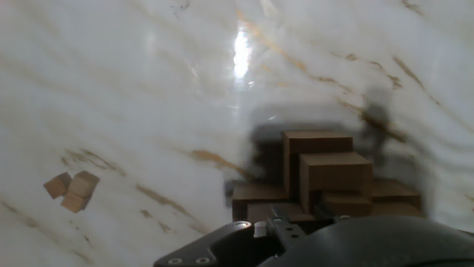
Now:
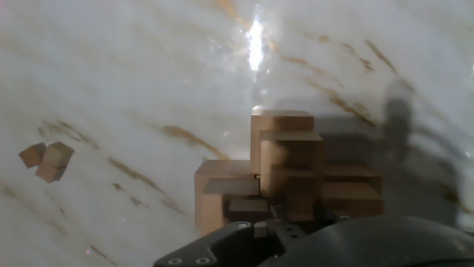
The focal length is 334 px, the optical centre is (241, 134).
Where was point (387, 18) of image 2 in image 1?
[415, 34]
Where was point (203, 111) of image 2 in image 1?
[230, 134]
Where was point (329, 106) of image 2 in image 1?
[359, 124]
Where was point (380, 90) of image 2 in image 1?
[409, 106]
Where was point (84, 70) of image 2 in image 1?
[107, 96]
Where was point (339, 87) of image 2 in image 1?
[368, 105]
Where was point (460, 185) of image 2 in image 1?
out of view
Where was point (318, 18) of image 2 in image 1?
[346, 36]
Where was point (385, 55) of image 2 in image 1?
[414, 71]
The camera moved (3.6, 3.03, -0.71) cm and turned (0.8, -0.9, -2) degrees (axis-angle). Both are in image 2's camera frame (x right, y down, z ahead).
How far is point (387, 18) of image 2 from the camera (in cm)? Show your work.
In image 1: (415, 34)
Lens distortion: small
With the camera's turn undone = (415, 34) rotated by (-0.8, 0.9, 2) degrees = (424, 44)
Parallax in x = 424 - 387 = 37 px
Pixels from centre = 424 - 241 = 183 px
Depth = (focal length × move right - pixels from centre × move ahead) / parallax = (334 × 3.6 - 183 × (-0.71)) / 37 = (1202.4 - (-129.93)) / 37 = 1332.33 / 37 = 36.0 cm
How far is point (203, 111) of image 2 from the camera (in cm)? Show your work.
In image 1: (230, 134)
Lens distortion: small
With the camera's turn undone = (230, 134) rotated by (-0.8, 0.9, 2) degrees = (235, 138)
Parallax in x = 235 - 203 = 32 px
Pixels from centre = 235 - 241 = -6 px
Depth = (focal length × move right - pixels from centre × move ahead) / parallax = (334 × 3.6 - (-6) × (-0.71)) / 32 = (1202.4 - 4.26) / 32 = 1198.14 / 32 = 37.4 cm
